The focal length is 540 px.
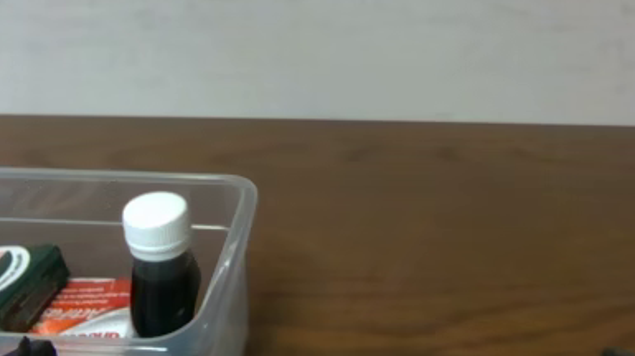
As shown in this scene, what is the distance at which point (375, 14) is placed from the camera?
0.554 m

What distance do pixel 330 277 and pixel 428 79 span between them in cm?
29.5

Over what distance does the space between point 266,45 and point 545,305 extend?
0.382 m

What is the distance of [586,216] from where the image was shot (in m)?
0.443

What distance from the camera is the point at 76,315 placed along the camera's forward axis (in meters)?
0.291

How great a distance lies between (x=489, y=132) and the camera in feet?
1.933

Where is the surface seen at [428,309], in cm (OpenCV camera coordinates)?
(7.3, 8.6, 34.9)

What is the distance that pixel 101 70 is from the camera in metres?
0.604

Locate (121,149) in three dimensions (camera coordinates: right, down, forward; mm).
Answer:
(-203, -30, 558)

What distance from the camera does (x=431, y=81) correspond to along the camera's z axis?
58.6 cm

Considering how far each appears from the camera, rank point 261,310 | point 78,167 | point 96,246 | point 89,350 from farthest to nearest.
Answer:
point 78,167 → point 261,310 → point 96,246 → point 89,350

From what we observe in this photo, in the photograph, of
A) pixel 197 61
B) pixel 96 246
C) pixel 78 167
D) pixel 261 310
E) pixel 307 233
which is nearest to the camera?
pixel 96 246

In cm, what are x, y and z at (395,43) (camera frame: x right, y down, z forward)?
(8.2, -14.2, 56.8)

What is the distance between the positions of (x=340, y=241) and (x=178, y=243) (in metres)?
0.193

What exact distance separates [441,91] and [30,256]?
0.439 meters

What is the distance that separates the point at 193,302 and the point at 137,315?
2.6 centimetres

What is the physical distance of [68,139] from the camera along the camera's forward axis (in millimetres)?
579

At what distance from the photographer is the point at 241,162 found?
53.1cm

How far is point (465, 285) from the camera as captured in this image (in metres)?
0.370

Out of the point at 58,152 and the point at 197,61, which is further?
the point at 197,61

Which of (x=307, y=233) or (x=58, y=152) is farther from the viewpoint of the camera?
(x=58, y=152)

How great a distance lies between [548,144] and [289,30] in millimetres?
299

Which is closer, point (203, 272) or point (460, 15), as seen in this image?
point (203, 272)
